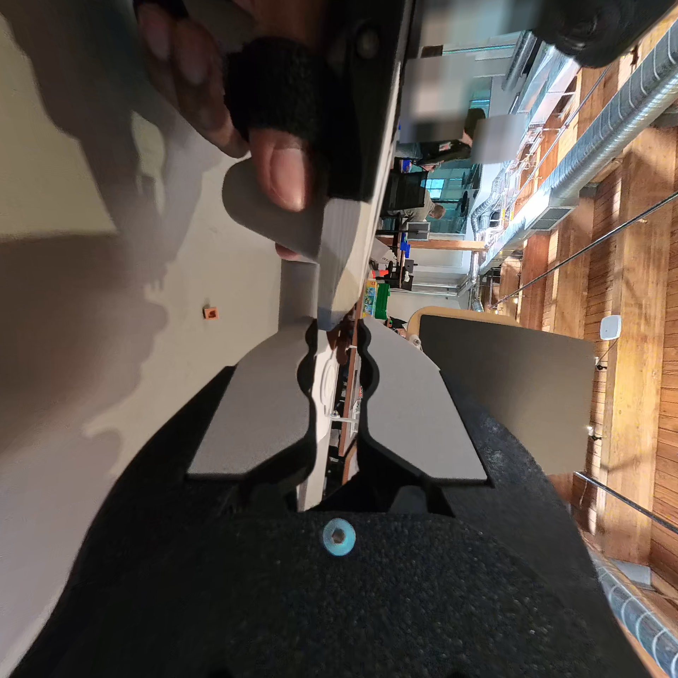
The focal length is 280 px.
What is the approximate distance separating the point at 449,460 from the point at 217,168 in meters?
0.22

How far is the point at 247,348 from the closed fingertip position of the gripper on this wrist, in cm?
13.8

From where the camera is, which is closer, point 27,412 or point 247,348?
point 27,412

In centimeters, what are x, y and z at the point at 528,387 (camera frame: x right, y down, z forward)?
(37.9, 9.7, 57.0)

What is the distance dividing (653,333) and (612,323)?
0.34 meters

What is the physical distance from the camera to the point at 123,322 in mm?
139

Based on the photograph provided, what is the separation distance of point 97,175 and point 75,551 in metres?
0.17

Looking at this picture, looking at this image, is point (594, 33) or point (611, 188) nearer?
point (594, 33)

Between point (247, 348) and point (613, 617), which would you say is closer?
point (613, 617)

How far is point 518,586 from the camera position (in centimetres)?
4.5

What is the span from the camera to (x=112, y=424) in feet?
0.46

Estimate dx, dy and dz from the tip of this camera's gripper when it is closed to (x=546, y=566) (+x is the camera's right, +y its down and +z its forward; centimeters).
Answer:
(3.7, 4.9, -9.4)

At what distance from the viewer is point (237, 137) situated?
0.13m

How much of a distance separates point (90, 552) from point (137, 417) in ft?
0.40

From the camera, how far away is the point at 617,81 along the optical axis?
11.911ft

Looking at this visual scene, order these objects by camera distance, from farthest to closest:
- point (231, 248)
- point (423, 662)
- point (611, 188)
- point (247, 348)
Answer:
point (611, 188), point (247, 348), point (231, 248), point (423, 662)

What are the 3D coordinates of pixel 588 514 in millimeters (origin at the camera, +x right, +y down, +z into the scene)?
(3020, 2119, 3438)

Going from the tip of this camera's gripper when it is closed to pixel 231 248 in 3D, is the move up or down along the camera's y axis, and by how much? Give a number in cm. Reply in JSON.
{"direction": "up", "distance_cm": 6.0}

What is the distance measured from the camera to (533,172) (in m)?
5.00

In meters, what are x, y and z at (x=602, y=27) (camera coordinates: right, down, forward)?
(0.094, -0.111, 0.101)

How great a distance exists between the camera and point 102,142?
12.1cm

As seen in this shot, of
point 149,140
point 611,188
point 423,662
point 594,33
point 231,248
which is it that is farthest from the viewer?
point 611,188

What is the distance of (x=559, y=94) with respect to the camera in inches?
175.03

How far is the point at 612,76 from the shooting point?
371.6 cm

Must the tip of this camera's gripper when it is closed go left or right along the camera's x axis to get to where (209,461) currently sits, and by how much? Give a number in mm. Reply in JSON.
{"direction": "left", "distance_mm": 29}

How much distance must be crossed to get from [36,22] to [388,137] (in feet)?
0.41

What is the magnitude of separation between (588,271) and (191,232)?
5375mm
